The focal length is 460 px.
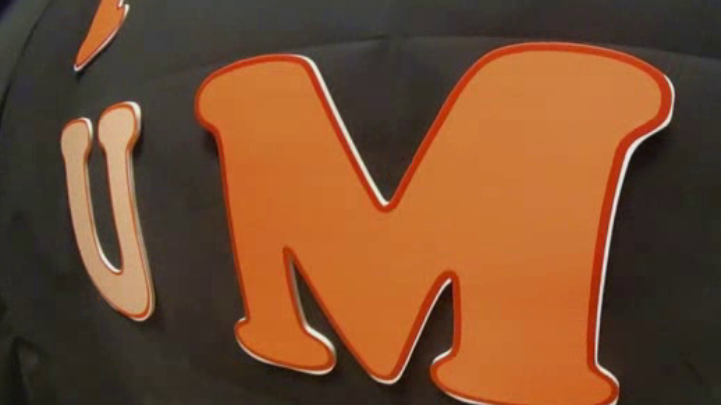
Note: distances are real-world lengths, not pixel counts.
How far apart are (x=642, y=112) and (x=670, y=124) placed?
19 millimetres

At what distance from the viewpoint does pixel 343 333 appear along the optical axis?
34.2 cm

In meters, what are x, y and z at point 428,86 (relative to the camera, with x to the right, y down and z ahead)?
(0.037, -0.083, 0.275)

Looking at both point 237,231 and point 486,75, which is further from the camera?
point 237,231

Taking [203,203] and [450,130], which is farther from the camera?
[203,203]

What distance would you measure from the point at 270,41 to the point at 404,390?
33.0 centimetres

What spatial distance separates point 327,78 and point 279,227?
126 millimetres

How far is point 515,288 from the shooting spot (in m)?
0.27

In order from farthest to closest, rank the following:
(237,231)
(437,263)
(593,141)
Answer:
(237,231) > (437,263) > (593,141)

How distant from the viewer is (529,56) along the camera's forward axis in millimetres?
240

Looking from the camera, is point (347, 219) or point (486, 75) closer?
point (486, 75)

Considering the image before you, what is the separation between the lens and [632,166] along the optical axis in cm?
22.0

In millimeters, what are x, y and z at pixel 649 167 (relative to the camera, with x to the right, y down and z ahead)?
(160, -28, 215)

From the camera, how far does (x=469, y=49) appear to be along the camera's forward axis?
259 millimetres

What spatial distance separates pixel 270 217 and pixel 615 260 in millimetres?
251

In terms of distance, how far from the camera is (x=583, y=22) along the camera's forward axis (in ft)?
0.73

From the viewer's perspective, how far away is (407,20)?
276mm

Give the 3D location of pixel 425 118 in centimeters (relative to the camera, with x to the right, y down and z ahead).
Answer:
(3.8, -5.9, 27.9)

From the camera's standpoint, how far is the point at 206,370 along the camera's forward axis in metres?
0.48

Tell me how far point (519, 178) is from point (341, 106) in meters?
0.13

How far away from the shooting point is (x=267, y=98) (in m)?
0.32

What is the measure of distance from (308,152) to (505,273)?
0.544 feet

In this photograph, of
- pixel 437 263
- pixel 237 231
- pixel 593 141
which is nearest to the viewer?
pixel 593 141
